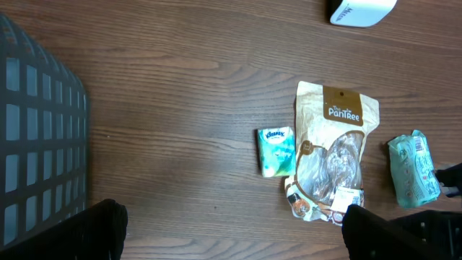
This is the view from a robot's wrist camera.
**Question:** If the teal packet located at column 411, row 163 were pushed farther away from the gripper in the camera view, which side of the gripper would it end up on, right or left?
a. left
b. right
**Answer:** b.

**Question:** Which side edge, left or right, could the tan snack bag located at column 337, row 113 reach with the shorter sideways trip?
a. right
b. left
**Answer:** a.

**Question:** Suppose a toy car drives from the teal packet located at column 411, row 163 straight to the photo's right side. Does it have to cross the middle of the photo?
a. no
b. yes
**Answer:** a.

